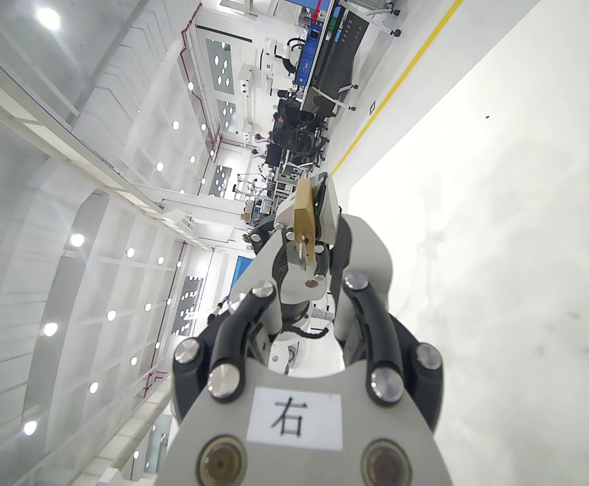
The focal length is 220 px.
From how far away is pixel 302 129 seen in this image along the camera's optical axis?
13.639 feet

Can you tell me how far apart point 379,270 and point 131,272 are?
582.4 cm

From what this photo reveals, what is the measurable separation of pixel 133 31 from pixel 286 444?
5.148 metres

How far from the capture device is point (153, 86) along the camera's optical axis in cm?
382.2

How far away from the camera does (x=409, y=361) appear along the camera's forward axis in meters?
0.070

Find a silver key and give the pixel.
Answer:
[301, 252]

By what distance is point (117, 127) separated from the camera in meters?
3.277

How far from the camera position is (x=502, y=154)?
0.232 m

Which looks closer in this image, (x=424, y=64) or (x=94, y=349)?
(x=424, y=64)

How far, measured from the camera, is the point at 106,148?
124.90 inches

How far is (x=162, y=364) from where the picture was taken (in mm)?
5511

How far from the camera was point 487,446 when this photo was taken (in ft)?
0.623

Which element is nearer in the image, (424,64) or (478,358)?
(478,358)

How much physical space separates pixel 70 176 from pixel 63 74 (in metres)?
1.299

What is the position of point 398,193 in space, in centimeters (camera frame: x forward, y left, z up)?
(41.2, -19.5, 6.8)

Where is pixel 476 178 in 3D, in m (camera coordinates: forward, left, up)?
(0.261, -0.221, 0.063)

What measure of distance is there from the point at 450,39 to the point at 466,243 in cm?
182.6

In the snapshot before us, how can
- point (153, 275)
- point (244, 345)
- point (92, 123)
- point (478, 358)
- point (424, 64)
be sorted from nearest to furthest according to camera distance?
point (244, 345)
point (478, 358)
point (424, 64)
point (92, 123)
point (153, 275)

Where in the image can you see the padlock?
[305, 215]
